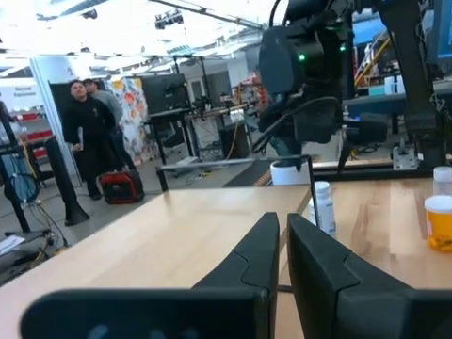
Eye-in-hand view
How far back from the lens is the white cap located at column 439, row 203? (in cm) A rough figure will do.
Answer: 35
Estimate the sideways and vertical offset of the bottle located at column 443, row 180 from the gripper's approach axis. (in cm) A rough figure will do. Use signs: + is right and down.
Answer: (+27, +11)
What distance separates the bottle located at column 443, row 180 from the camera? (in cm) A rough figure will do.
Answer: 45
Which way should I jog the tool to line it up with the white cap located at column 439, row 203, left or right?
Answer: right
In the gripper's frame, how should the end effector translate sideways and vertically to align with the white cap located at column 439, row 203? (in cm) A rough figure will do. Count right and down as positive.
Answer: (+20, +10)
